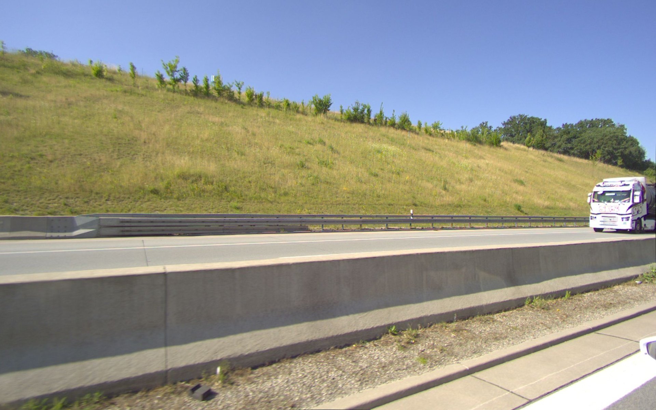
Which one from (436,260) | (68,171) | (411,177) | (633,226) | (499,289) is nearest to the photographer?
(436,260)

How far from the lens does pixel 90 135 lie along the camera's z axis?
2168 cm

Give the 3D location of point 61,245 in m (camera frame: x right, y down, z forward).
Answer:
(-7.68, 1.05, 9.60)

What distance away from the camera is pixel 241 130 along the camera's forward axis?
30847mm

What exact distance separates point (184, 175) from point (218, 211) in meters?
5.98

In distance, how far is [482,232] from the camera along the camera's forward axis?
60.4ft

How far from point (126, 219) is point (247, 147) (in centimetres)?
1525

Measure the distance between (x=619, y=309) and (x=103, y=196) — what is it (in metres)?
19.3

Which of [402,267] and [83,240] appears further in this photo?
[83,240]

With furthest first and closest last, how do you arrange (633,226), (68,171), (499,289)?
(633,226)
(68,171)
(499,289)

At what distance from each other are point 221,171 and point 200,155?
2726 millimetres

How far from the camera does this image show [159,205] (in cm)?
1709

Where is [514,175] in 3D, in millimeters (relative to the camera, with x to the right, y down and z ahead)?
(26501, -4497, 48497)

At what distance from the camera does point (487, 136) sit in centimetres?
7244

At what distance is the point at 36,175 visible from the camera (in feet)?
53.0

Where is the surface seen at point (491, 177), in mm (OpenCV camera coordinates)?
(20272, -3651, 42374)

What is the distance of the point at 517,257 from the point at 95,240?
1201 centimetres

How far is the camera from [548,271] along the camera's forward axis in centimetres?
578

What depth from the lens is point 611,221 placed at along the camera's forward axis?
24710 millimetres

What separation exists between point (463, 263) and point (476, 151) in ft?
191

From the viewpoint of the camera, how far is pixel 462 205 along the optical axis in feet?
97.9

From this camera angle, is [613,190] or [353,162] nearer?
[613,190]

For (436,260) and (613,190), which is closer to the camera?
(436,260)
